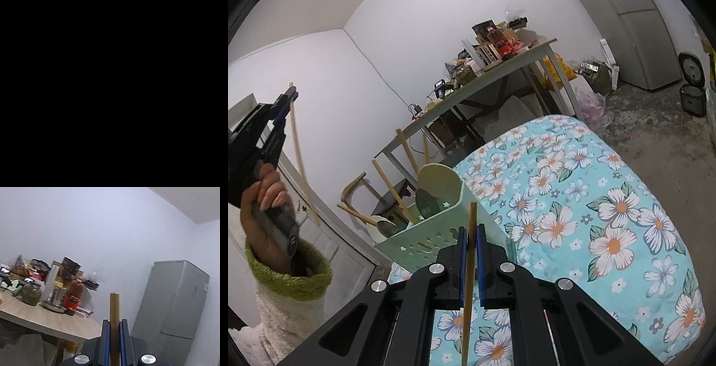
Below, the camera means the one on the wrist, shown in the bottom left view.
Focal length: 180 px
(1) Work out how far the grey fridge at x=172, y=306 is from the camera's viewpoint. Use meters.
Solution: 1.94 metres.
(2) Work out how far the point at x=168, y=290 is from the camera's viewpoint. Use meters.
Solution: 2.10 metres.
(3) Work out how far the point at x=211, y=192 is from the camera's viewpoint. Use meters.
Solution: 2.18 metres.
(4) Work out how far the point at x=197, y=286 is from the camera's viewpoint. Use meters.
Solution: 2.09 metres.
